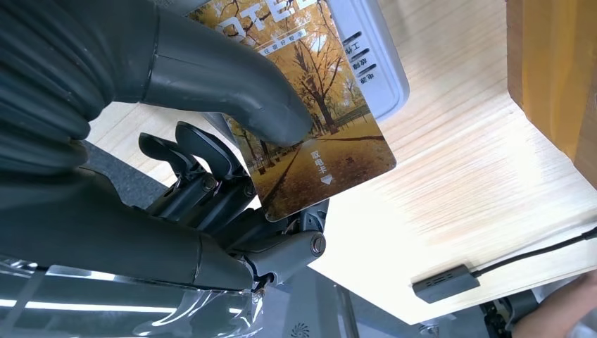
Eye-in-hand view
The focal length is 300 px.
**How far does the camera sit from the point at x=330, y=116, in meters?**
approximately 0.129 m

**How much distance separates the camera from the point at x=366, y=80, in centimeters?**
approximately 16.5 cm

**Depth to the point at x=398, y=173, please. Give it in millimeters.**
approximately 285 mm

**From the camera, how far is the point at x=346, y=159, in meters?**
approximately 0.129 m

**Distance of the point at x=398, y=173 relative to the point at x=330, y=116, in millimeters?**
approximately 178 mm

